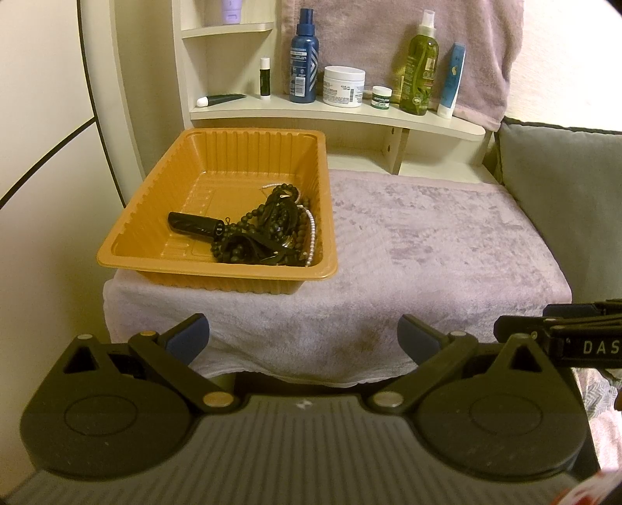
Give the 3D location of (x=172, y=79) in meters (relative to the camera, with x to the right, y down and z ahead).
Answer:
(-0.231, -0.294, 0.407)

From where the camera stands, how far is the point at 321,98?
41.6cm

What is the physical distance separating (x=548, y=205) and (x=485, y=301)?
236 millimetres

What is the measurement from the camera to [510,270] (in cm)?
30.6

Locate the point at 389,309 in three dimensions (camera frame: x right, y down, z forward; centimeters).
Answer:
(8.3, 6.2, 27.0)

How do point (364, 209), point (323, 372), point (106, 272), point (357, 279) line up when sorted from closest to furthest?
1. point (357, 279)
2. point (323, 372)
3. point (364, 209)
4. point (106, 272)

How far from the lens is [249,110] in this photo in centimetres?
37.9

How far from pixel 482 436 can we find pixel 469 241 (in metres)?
0.356

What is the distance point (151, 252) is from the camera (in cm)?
28.1

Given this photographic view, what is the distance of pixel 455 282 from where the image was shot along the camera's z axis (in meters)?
0.290

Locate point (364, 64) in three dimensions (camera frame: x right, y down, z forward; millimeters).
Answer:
(95, -292, 390)

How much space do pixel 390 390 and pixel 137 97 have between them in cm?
57.9

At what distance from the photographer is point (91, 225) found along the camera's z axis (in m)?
0.430

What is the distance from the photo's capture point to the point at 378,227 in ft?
1.141

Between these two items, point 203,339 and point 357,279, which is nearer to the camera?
point 203,339

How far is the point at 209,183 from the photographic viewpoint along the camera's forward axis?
0.392m

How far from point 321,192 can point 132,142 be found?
1.356 ft

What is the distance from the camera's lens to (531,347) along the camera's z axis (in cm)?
6.7

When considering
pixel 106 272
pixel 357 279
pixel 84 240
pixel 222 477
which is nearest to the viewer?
pixel 222 477

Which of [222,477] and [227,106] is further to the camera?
[227,106]

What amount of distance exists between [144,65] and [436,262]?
55.6 centimetres

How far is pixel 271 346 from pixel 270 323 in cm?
3.7

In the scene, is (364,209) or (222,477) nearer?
(222,477)
